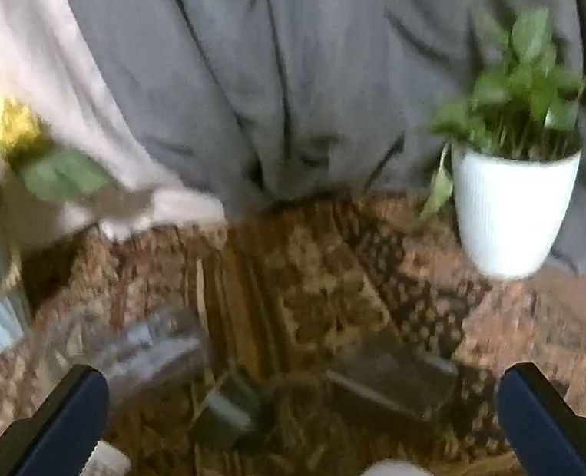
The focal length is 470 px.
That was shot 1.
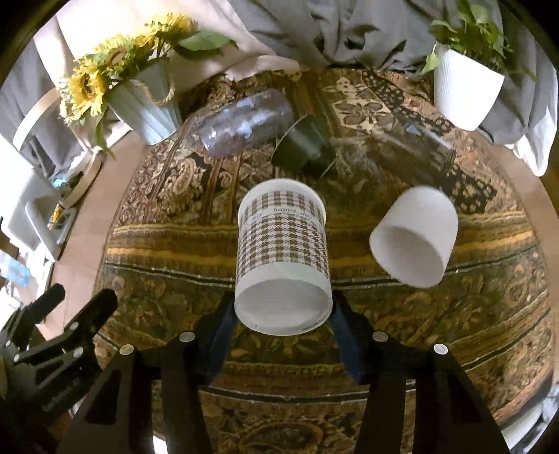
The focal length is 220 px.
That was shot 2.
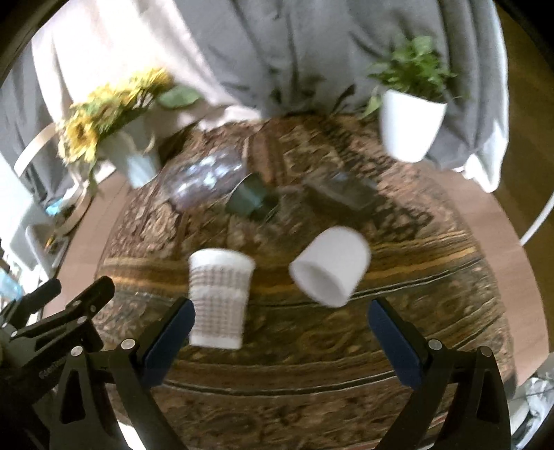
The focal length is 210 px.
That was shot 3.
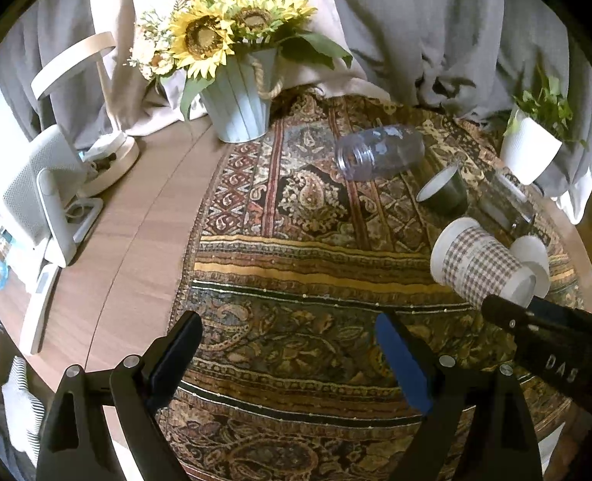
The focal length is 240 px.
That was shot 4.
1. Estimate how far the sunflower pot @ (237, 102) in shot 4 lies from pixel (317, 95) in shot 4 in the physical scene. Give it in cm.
22.2
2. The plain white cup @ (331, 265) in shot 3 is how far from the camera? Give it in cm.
18.4
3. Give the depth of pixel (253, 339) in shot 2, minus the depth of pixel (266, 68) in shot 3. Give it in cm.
-17.8
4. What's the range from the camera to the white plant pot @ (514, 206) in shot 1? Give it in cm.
42.1
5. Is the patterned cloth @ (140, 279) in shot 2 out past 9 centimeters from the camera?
yes
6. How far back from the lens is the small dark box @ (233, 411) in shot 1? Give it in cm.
33.0
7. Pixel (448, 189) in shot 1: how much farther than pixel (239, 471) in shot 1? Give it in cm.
9.8
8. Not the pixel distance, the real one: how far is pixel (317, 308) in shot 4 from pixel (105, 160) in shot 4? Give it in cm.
46.9
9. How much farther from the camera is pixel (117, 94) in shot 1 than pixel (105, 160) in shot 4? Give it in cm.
21.2
